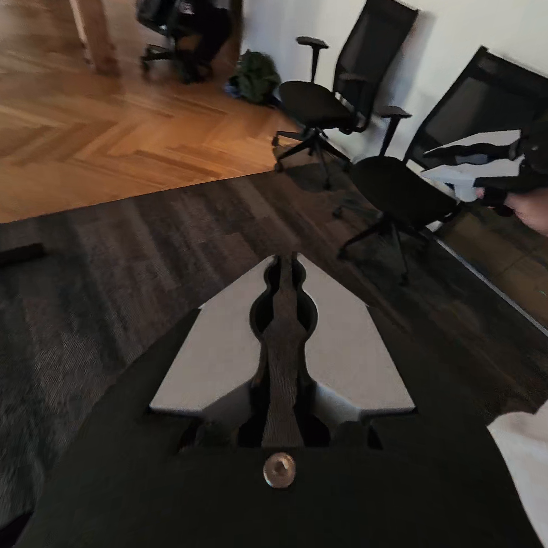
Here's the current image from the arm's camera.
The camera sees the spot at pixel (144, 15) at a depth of 2.40 m.
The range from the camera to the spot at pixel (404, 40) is 1.64 m.
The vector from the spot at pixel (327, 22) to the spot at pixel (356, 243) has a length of 1.69 m.
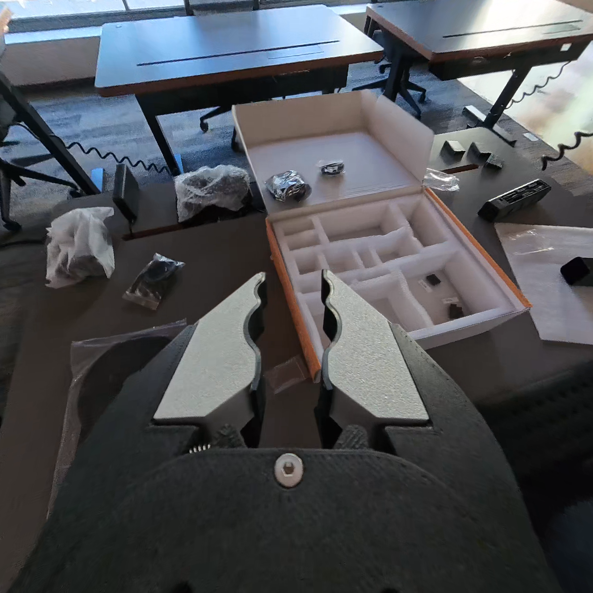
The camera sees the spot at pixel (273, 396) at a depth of 0.38 m.
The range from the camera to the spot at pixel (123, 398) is 0.07 m.
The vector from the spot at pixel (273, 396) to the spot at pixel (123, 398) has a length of 0.33 m.
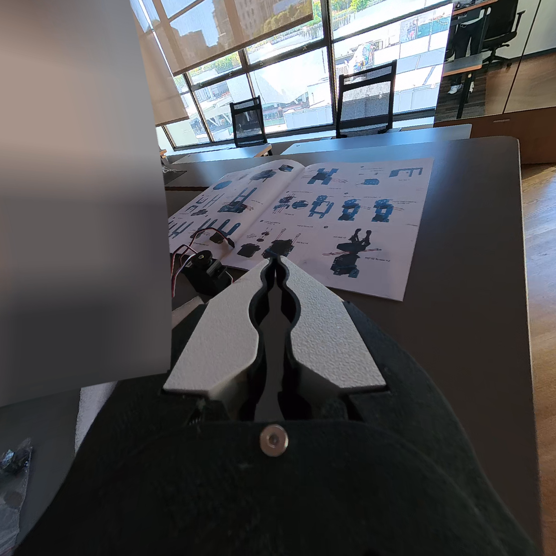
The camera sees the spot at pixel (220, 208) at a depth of 0.39 m.
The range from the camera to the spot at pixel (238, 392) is 0.07 m.
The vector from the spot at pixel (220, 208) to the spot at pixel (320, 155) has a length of 0.24 m.
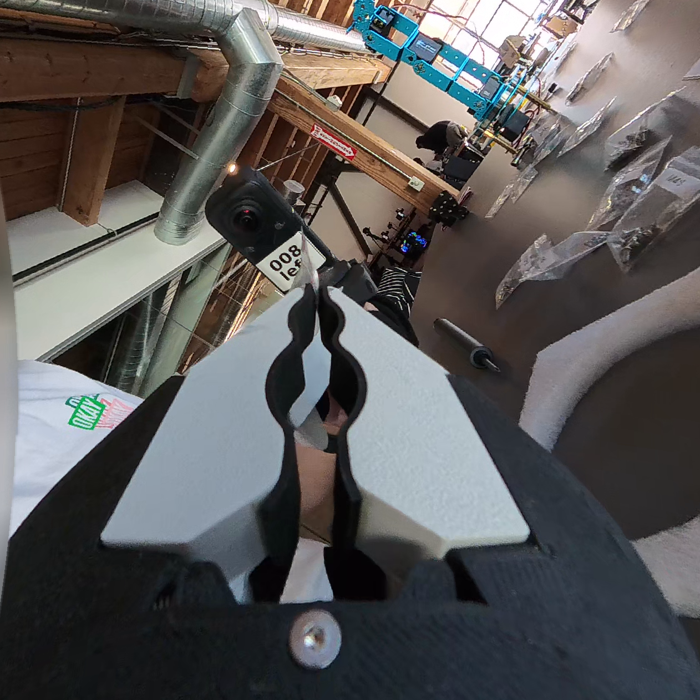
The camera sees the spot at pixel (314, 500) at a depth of 0.38 m.
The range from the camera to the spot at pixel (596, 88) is 0.50 m.
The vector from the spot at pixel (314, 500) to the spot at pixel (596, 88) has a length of 0.53 m.
